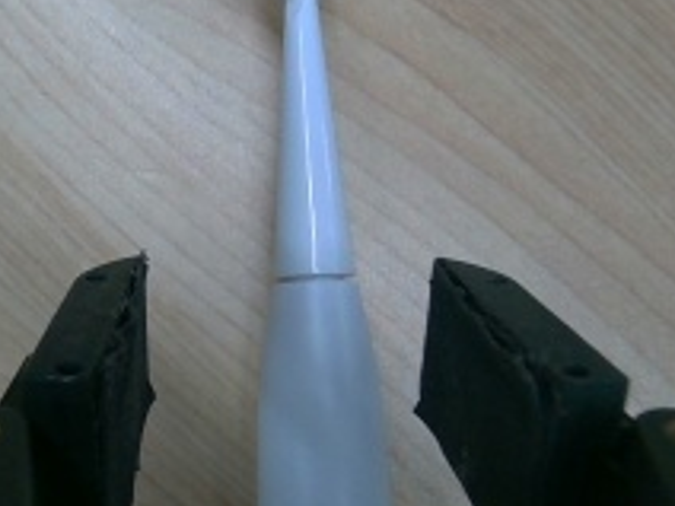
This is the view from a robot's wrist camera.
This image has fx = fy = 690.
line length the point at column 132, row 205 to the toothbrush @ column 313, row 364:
0.052 meters
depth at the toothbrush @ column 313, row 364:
0.125 meters
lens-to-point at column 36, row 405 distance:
0.067 meters
